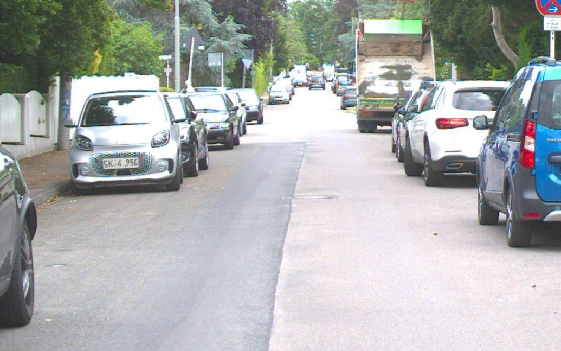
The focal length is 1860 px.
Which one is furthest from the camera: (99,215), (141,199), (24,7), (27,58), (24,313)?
(27,58)

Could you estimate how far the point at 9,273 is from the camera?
1095cm

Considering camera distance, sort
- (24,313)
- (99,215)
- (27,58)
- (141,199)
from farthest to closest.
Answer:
(27,58), (141,199), (99,215), (24,313)

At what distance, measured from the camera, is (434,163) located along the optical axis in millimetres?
30695

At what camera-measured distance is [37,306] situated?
12057 millimetres

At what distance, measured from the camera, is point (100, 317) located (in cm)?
1272

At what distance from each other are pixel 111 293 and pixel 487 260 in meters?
3.92

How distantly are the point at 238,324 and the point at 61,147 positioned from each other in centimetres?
2870

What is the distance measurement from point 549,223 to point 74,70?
85.0 feet

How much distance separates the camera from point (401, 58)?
59.7 m

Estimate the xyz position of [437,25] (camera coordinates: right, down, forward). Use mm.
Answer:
(5054, -4803, 59732)

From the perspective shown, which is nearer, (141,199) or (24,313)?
(24,313)

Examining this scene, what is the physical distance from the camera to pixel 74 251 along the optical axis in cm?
1823

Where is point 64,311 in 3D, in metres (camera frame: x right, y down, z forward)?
(-1.52, 0.95, 13.23)

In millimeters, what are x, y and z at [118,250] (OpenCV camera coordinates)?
(-1561, 718, 18014)

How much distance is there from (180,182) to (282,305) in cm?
1487

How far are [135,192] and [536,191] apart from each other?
40.3 feet

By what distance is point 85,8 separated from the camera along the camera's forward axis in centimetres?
3788

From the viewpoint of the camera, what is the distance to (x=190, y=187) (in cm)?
2819

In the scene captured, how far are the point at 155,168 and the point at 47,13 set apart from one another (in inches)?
286

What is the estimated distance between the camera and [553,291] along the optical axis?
14355mm
